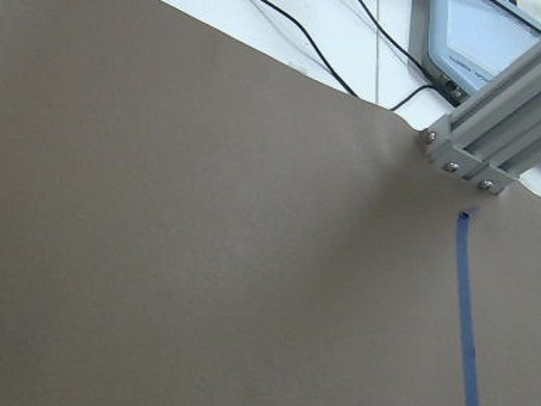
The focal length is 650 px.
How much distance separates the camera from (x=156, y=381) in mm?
287

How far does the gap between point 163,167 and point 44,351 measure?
0.120m

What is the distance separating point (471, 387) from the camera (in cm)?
38.8

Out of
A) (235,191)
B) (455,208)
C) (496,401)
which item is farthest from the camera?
(455,208)

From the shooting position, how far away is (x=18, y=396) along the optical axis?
254 millimetres

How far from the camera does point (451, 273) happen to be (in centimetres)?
42.8

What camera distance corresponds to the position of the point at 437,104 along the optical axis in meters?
0.722

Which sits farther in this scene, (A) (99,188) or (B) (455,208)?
(B) (455,208)

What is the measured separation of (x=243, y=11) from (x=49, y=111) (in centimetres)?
34.4

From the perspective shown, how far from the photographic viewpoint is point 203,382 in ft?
0.980

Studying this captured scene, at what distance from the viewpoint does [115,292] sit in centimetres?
29.9

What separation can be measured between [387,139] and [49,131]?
0.774 feet

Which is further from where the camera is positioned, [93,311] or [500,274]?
[500,274]

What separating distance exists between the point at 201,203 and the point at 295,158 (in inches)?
3.19

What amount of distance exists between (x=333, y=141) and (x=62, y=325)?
8.77 inches

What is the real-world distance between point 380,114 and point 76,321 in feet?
0.896

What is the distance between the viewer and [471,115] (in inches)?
17.56

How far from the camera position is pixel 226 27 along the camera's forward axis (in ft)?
2.000

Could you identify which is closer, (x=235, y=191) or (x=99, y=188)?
(x=99, y=188)

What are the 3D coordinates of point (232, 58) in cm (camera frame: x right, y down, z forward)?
(-2.4, -9.3, 42.0)

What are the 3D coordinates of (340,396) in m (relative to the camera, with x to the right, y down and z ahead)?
(0.036, 0.100, 0.336)

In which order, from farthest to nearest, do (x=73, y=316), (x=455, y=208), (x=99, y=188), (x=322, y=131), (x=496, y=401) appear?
(x=455, y=208)
(x=322, y=131)
(x=496, y=401)
(x=99, y=188)
(x=73, y=316)

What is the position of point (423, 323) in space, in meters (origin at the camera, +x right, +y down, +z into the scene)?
(0.091, 0.072, 0.393)
